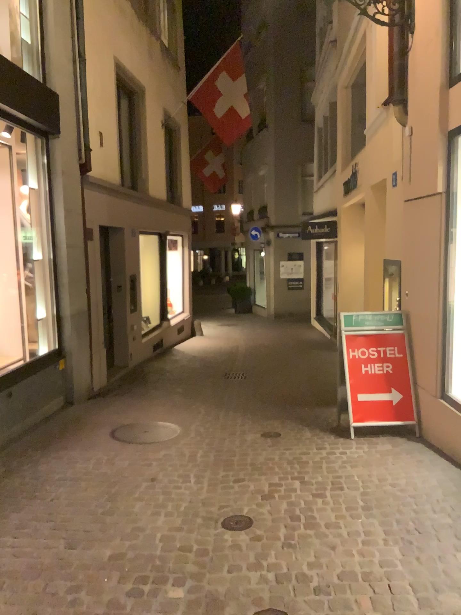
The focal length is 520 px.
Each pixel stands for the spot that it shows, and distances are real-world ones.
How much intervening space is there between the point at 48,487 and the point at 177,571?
1.48m

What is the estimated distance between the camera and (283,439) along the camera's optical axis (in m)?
4.75

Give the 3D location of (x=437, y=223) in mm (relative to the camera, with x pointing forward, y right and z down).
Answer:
(4320, 1740, -648)

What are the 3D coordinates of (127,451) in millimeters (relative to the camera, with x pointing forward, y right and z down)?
(4520, -897, 1324)

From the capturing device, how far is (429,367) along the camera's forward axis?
4516 millimetres

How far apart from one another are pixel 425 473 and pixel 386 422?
1023 millimetres

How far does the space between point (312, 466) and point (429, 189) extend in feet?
8.12

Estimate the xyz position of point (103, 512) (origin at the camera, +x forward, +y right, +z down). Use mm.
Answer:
(3410, -836, 1396)

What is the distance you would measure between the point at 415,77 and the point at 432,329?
6.99ft

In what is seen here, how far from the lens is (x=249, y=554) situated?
2881 mm

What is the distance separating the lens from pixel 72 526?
322cm

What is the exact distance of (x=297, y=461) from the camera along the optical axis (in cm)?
421

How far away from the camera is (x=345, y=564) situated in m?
2.73

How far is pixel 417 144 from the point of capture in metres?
4.37

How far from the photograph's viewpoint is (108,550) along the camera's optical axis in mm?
2951

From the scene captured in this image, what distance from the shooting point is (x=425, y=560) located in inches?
108

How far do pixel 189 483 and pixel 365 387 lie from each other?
194 centimetres
